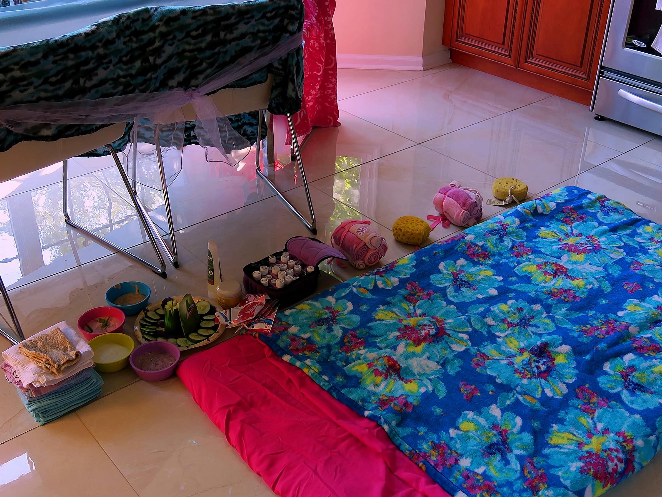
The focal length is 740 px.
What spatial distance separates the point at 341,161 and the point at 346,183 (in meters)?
0.20

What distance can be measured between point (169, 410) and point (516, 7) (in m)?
2.88

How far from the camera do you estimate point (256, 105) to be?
2.47 metres

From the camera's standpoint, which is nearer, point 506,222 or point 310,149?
point 506,222

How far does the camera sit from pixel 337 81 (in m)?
3.92

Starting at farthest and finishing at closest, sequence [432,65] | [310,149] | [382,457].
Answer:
[432,65]
[310,149]
[382,457]

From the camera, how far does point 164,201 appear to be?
277 centimetres

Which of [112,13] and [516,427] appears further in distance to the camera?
[112,13]

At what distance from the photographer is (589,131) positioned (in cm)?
353

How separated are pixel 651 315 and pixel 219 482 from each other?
4.41 ft

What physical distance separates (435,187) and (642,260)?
85 centimetres

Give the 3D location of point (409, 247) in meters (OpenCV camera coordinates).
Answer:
(0.28, 0.00, 2.63)

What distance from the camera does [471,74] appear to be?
4.19 meters

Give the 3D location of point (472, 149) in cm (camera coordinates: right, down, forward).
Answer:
(63, -44, 331)

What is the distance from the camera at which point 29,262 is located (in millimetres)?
2495

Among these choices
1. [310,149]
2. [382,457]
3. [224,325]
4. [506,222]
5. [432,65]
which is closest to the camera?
[382,457]

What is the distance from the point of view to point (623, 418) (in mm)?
1843

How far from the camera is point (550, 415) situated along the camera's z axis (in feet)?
6.13

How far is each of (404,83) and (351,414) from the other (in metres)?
2.55

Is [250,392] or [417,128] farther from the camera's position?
[417,128]

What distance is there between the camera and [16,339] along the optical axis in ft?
7.02

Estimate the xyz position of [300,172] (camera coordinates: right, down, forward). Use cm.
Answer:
(-11, -28, 274)

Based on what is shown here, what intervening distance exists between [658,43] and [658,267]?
127 centimetres
